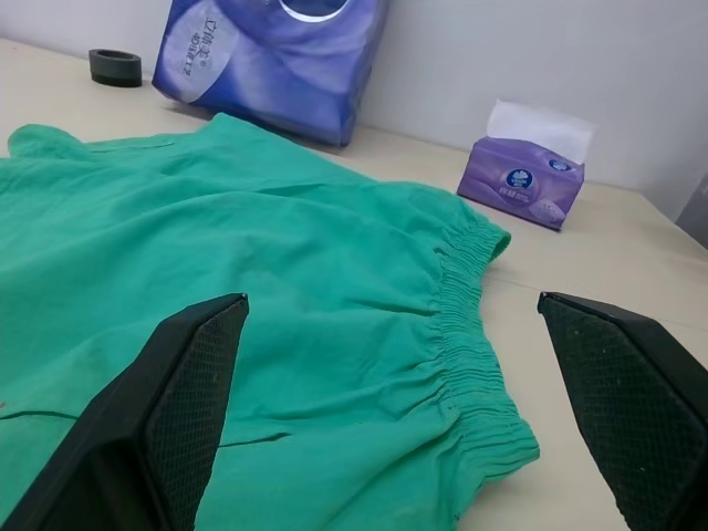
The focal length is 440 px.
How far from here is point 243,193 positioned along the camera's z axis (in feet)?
0.973

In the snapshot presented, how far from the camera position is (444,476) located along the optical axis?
0.171 m

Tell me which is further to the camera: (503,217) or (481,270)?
(503,217)

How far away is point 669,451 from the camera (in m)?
0.063

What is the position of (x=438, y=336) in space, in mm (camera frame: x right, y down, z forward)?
(49, 39, 235)

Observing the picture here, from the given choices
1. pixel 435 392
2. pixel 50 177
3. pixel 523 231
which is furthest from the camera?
pixel 523 231

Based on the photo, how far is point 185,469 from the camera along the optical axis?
0.068 meters

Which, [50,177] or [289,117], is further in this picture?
[289,117]

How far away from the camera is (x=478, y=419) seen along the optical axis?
193mm

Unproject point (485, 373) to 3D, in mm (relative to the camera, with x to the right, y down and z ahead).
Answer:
(69, 55, 220)

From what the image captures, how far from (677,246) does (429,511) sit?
525mm

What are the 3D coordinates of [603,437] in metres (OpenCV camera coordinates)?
(0.046, 0.031, 0.079)

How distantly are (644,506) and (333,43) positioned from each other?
51.6 cm

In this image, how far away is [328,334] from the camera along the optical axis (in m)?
0.210

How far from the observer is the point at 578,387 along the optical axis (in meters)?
0.088

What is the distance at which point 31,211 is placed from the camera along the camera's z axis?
26.6 centimetres

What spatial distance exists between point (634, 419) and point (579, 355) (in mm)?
19

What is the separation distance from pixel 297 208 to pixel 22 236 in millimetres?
160

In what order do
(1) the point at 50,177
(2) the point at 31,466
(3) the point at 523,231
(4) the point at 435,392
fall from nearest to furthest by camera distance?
(2) the point at 31,466 < (4) the point at 435,392 < (1) the point at 50,177 < (3) the point at 523,231

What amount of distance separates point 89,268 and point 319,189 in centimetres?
17.5

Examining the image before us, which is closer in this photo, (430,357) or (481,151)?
(430,357)

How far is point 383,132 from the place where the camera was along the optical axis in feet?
2.132

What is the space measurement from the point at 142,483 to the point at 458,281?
24.7cm
